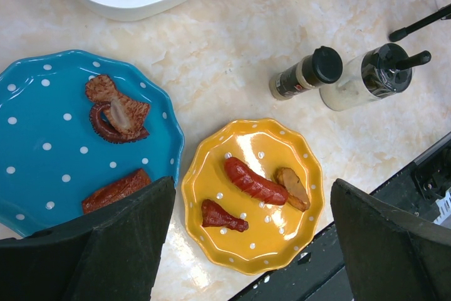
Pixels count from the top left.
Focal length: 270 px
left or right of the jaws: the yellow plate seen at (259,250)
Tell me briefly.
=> My answer: right.
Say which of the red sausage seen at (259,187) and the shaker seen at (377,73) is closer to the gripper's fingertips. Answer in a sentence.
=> My pick is the red sausage.
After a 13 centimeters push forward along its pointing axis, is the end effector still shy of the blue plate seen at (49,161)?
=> Nope.
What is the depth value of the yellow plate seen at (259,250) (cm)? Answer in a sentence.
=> It's 35.4 centimeters away.
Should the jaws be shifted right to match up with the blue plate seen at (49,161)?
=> Nope.
